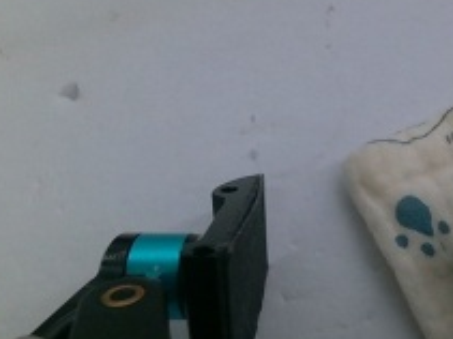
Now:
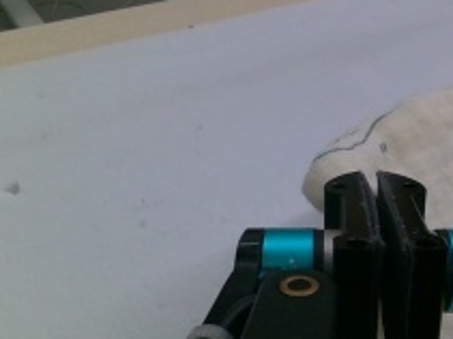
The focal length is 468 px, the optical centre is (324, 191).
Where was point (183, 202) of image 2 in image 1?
[314, 123]
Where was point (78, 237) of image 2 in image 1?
[161, 170]
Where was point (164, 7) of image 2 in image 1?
out of view
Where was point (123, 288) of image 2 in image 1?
hidden
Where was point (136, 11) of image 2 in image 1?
out of view
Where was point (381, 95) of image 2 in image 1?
out of view
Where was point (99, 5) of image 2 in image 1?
out of view
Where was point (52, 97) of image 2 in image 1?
out of view
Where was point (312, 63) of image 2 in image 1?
out of view
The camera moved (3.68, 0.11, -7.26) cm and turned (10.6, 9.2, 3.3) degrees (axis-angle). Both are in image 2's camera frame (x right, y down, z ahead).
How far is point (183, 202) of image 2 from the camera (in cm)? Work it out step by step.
In image 1: (314, 123)
Lens distortion: small
Corrected for the turn = (314, 123) rotated by (-10.6, -9.2, -3.3) degrees = (237, 213)
Shift in x = 237 - 183 = 54 px
Pixels from centre = 237 - 324 = -87 px
Depth = (focal length × move right - pixels from centre × move ahead) / shift = (468 × 3.68 - (-87) × (-7.26)) / 54 = (1722.24 - 631.62) / 54 = 1090.62 / 54 = 20.2 cm
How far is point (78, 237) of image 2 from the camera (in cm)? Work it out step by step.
In image 1: (161, 170)
Lens distortion: small
Corrected for the turn = (161, 170) rotated by (-10.6, -9.2, -3.3) degrees = (70, 271)
Shift in y = 271 - 237 = 34 px
Pixels from centre = 271 - 191 = 80 px
Depth = (focal length × move down - pixels from centre × move ahead) / shift = (468 × 0.11 - 80 × (-7.26)) / 34 = (51.48 - (-580.8)) / 34 = 632.28 / 34 = 18.6 cm
